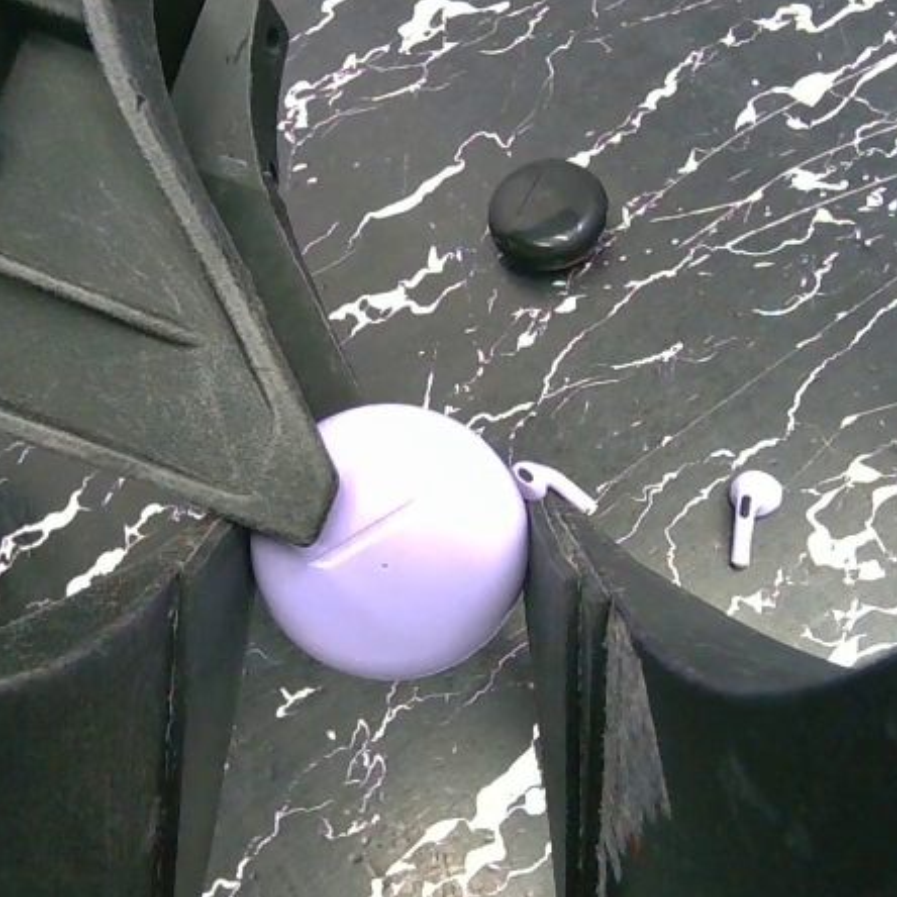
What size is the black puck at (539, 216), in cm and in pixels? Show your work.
Actual size ≈ 4.6 cm
Opposite edges: (489, 216), (605, 216)
Size in the image = 605 - 489 = 116 px
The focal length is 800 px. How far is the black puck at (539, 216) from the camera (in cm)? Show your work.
Depth = focal length * actual size / size in the image = 800 * 4.6 / 116 = 31.7 cm
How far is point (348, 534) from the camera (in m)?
0.130
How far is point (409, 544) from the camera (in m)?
0.130
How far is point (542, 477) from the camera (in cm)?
29.0
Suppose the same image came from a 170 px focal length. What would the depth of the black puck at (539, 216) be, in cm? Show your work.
Depth = focal length * actual size / size in the image = 170 * 4.6 / 116 = 6.7 cm
